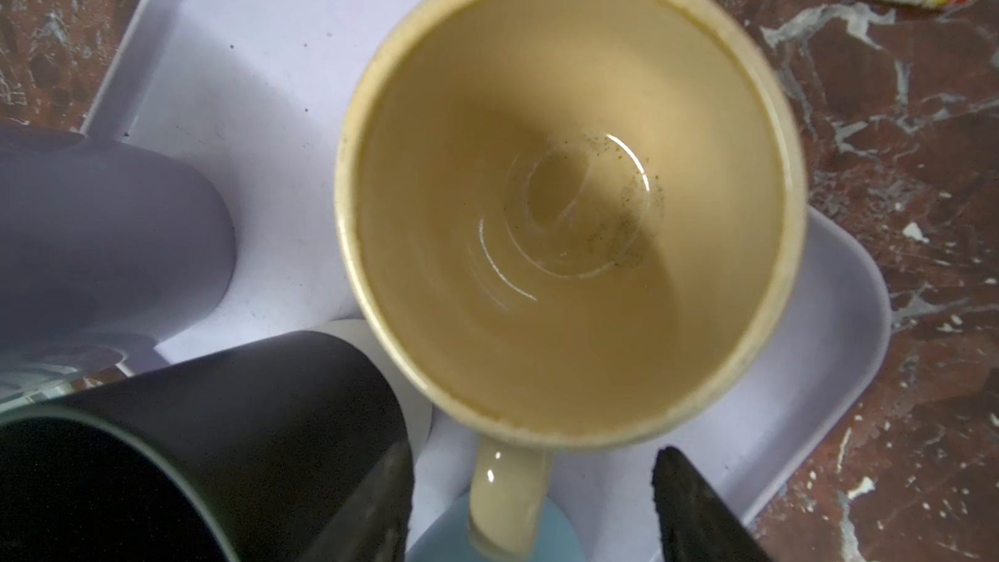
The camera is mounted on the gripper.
Side offset from my fingertips to the rounded beige ceramic mug near [565, 201] (inches)?
Answer: right: 0.5
What forward advance puts the fingertips level with the rounded beige ceramic mug near [565, 201] (inches)? Number only.
Answer: 2.9
Per the end effector's camera, does it need to go up or down to point at the rounded beige ceramic mug near [565, 201]?
Answer: up
